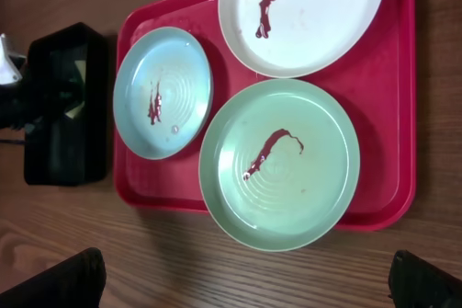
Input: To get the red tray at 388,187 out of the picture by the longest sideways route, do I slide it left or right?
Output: Left
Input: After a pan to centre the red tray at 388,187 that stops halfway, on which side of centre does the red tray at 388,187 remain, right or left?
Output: Right
